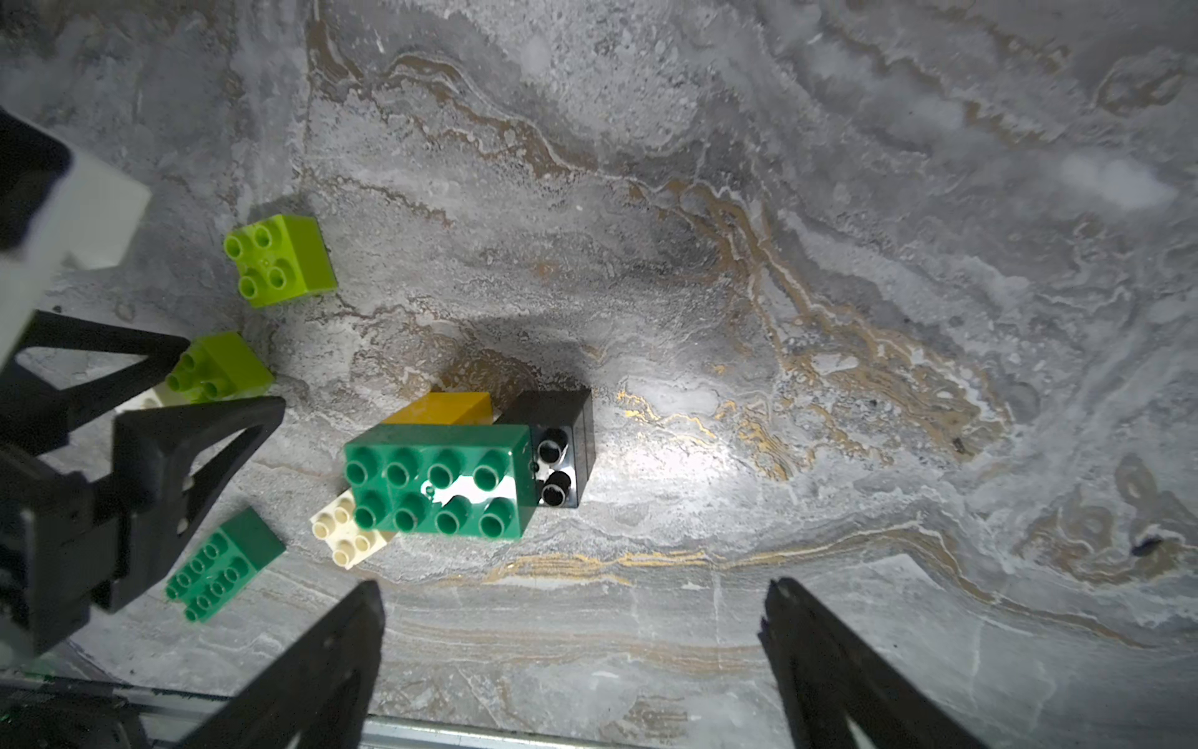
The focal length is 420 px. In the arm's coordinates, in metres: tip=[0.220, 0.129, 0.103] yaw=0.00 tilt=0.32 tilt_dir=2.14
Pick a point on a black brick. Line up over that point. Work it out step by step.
Black brick: pixel (563, 421)
Going straight down, the gripper lands at: (621, 442)
Gap right in the picture: about -0.018 m
Gap up in the picture: about 0.019 m
Picture right, in the arm's axes = (cos(yaw), sin(yaw)) = (cos(0.00), sin(0.00)) = (1.000, 0.000)
Picture up, in the arm's axes = (-sin(yaw), cos(yaw)) = (0.000, 1.000)
Move = gap right * picture right + gap up * picture up = -0.018 * (1.000, 0.000) + 0.019 * (0.000, 1.000) = (-0.018, 0.019) m
Goal = tip + move = (0.220, 0.129) + (-0.018, 0.019) = (0.202, 0.148) m
Distance to move = sqrt((-0.018)^2 + 0.019^2) = 0.026 m
Lined up before moving (within 0.02 m)? 0.026 >= 0.02, so no
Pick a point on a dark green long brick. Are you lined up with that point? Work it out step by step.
Dark green long brick: pixel (442, 481)
Going straight down, the gripper lands at: (621, 442)
Gap right in the picture: about -0.053 m
Gap up in the picture: about 0.006 m (measured in the arm's xy plane; from this camera angle, the point appears below the landing spot)
Picture right, in the arm's axes = (cos(yaw), sin(yaw)) = (cos(0.00), sin(0.00)) = (1.000, 0.000)
Picture up, in the arm's axes = (-sin(yaw), cos(yaw)) = (0.000, 1.000)
Move = gap right * picture right + gap up * picture up = -0.053 * (1.000, 0.000) + 0.006 * (0.000, 1.000) = (-0.053, 0.006) m
Goal = tip + move = (0.220, 0.129) + (-0.053, 0.006) = (0.167, 0.135) m
Distance to move = sqrt((-0.053)^2 + 0.006^2) = 0.053 m
Lined up (within 0.02 m)? 0.053 >= 0.02, so no
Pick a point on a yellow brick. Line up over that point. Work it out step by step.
Yellow brick: pixel (448, 407)
Going straight down, the gripper lands at: (621, 442)
Gap right in the picture: about -0.070 m
Gap up in the picture: about 0.017 m
Picture right, in the arm's axes = (cos(yaw), sin(yaw)) = (cos(0.00), sin(0.00)) = (1.000, 0.000)
Picture up, in the arm's axes = (-sin(yaw), cos(yaw)) = (0.000, 1.000)
Move = gap right * picture right + gap up * picture up = -0.070 * (1.000, 0.000) + 0.017 * (0.000, 1.000) = (-0.070, 0.017) m
Goal = tip + move = (0.220, 0.129) + (-0.070, 0.017) = (0.150, 0.146) m
Distance to move = sqrt((-0.070)^2 + 0.017^2) = 0.072 m
Lined up before moving (within 0.02 m)? 0.072 >= 0.02, so no
